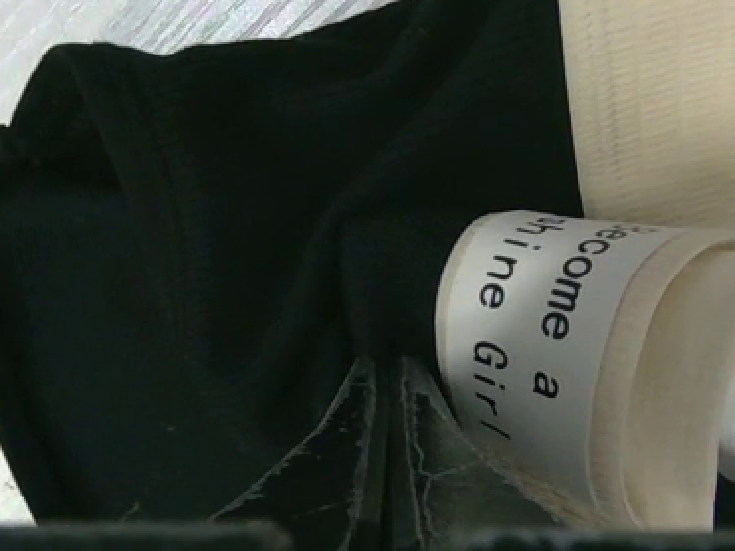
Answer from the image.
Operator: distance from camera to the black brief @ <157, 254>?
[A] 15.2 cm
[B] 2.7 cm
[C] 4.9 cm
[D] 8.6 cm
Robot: [A]
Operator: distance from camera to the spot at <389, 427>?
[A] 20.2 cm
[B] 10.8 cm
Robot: [B]
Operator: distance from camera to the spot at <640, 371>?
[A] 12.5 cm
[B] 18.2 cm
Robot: [A]
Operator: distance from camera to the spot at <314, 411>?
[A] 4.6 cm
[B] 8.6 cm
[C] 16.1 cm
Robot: [C]
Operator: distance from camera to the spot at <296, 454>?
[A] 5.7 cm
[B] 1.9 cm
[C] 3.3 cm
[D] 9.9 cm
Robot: [D]
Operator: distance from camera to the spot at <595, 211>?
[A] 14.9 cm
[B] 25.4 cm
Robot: [A]
